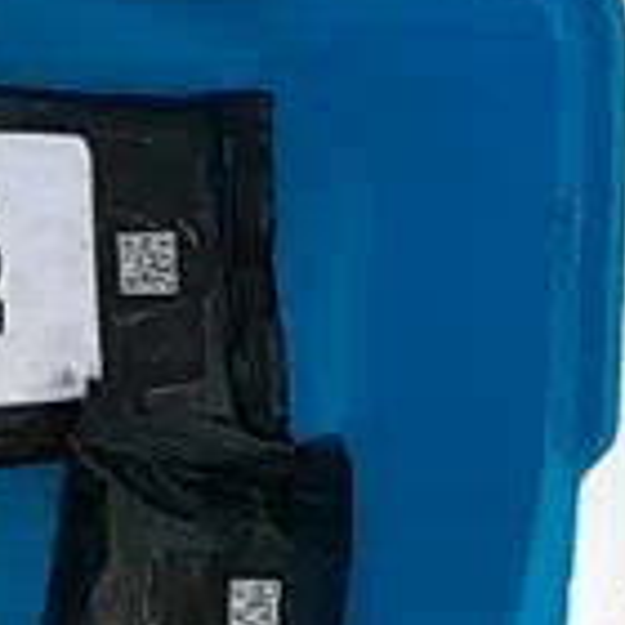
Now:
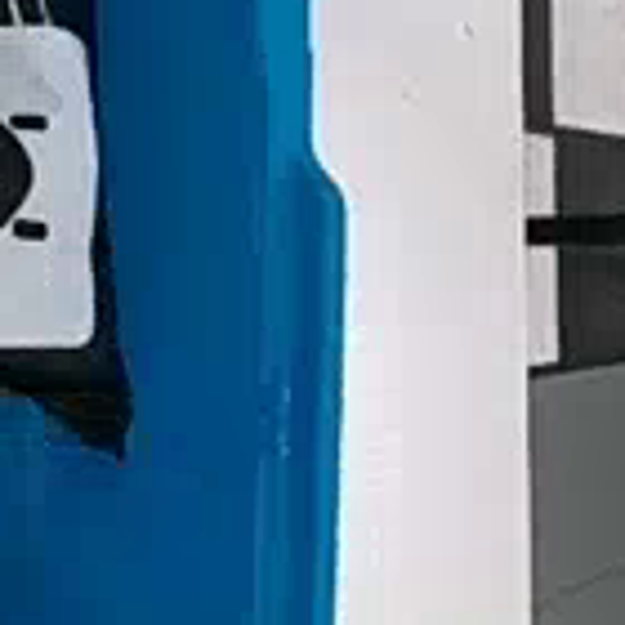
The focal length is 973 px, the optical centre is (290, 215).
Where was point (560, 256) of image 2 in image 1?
out of view
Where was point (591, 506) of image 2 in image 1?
out of view
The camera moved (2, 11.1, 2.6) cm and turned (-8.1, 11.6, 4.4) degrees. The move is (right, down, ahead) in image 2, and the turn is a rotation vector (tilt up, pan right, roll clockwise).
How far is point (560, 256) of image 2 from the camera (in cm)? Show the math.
Same point in image 1: out of view, so can't triangulate
Estimated depth ≈ 180.5 cm
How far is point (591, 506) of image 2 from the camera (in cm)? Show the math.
Same point in image 1: out of view, so can't triangulate
Estimated depth ≈ 184.4 cm
